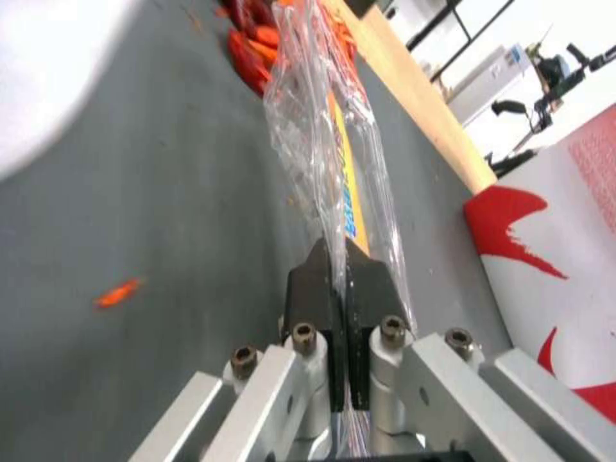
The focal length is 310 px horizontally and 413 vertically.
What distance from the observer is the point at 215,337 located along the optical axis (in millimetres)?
134

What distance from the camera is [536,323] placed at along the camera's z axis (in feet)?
1.278

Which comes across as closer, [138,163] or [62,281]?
[62,281]

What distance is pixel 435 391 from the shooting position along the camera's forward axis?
0.070 m

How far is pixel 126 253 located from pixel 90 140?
0.039 meters

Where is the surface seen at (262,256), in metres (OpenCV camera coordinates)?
(-0.024, 0.010, 0.168)

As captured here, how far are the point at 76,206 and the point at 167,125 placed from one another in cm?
5.5

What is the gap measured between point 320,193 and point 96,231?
3.43 inches

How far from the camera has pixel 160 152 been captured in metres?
0.147

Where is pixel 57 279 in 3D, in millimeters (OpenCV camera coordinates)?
(-83, 12, 102)

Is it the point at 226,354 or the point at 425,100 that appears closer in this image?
the point at 226,354

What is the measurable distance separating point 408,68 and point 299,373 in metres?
0.620

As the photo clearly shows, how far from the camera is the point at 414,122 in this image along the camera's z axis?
0.485 m

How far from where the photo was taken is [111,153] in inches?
5.13

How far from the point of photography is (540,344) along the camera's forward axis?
384mm

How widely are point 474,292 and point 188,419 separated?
0.399 metres

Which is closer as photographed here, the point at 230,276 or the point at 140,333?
the point at 140,333

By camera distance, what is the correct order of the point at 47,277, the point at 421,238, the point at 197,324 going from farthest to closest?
the point at 421,238 > the point at 197,324 > the point at 47,277

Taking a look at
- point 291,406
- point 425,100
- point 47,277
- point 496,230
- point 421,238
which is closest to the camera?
point 291,406

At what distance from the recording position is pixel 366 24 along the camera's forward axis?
508 millimetres

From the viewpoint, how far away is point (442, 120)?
0.647 metres

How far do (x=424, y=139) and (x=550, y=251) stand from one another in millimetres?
204

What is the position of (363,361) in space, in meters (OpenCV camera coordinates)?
(0.017, 0.030, 0.096)
